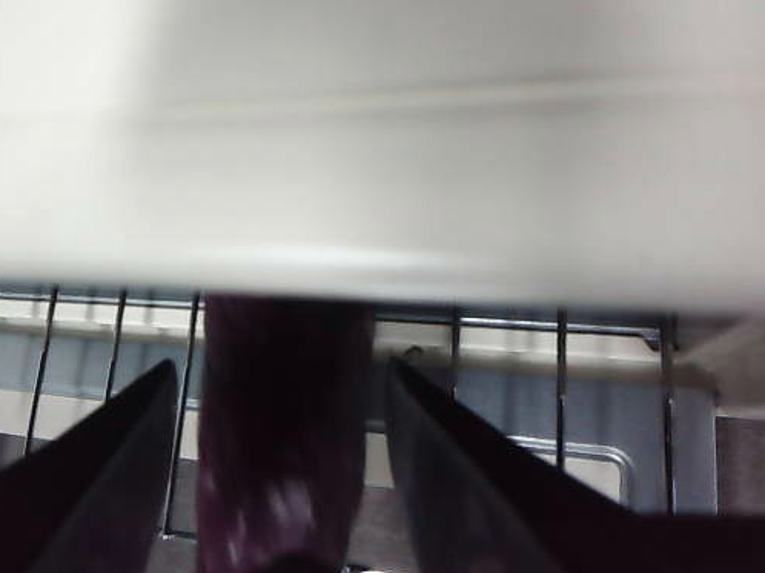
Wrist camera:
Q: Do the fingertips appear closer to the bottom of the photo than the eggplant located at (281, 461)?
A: No.
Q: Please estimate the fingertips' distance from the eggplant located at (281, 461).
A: About 0.6 inches.
